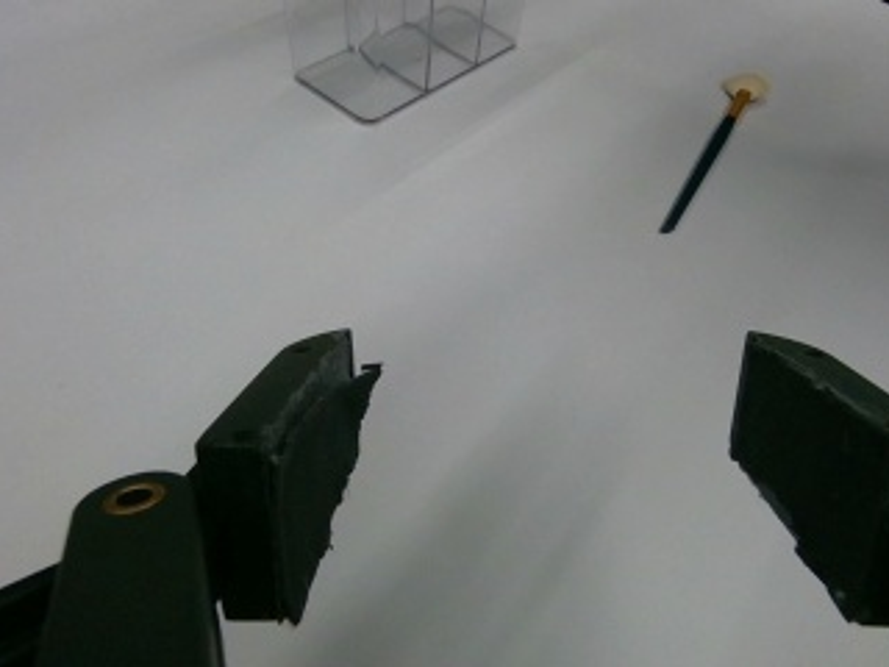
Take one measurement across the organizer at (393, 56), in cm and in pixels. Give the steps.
Physical span: about 10.5 cm
Edges: (293, 62), (484, 62)
Span in pixels = 484 - 293 = 191 px
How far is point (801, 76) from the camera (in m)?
0.393
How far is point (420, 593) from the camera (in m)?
0.184
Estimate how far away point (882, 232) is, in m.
0.315
